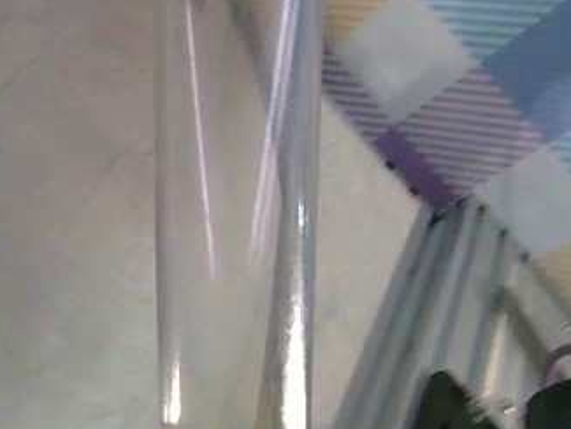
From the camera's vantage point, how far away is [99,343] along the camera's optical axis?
0.298m

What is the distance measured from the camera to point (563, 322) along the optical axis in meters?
0.620

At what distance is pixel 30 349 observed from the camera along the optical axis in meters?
0.275

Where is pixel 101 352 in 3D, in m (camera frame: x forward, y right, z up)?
(0.296, -0.081, -0.061)

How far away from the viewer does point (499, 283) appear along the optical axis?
0.576 m

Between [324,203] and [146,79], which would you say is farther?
[324,203]

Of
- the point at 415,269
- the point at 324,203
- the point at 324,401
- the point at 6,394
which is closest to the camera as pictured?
the point at 6,394

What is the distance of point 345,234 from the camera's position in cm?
46.5

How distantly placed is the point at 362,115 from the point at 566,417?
36.2 centimetres

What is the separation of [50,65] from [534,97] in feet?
1.260

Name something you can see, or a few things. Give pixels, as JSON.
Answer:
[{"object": "clear tube", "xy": [224, 153]}]

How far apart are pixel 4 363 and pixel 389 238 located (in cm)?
30.3

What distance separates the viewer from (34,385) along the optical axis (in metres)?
0.269

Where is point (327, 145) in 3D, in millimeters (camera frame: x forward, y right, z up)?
(505, 30, 50)

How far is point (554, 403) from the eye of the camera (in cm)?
31.0

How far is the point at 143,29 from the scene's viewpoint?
42.5 cm

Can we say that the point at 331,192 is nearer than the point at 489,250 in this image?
Yes

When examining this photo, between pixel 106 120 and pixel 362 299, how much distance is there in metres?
0.195
